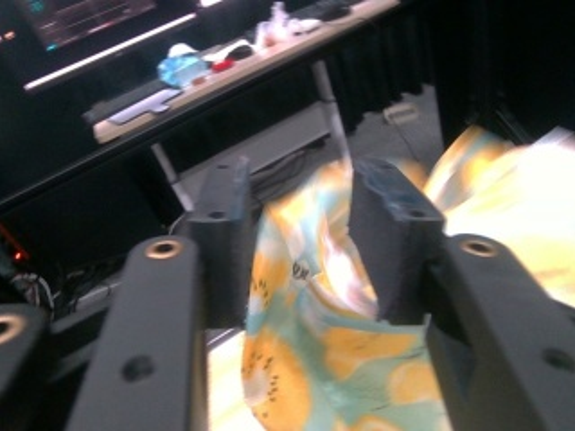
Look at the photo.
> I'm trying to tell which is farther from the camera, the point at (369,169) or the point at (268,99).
point at (268,99)
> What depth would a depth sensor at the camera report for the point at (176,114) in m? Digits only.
0.95
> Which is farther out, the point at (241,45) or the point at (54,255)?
point at (54,255)
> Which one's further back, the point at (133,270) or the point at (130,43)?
point at (130,43)
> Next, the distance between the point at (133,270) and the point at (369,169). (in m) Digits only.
0.07
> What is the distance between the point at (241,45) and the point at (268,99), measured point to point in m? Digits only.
0.45
